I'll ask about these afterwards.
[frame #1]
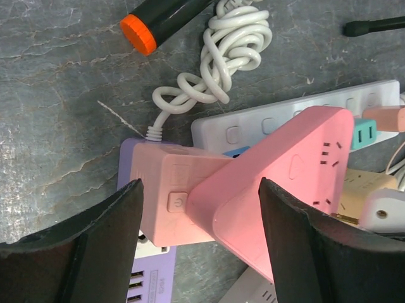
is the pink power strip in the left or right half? right
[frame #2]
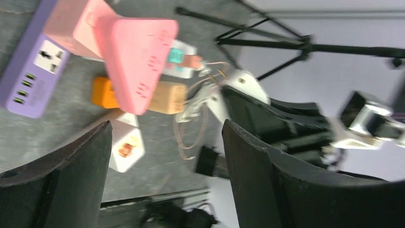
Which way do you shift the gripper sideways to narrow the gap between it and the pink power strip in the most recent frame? left
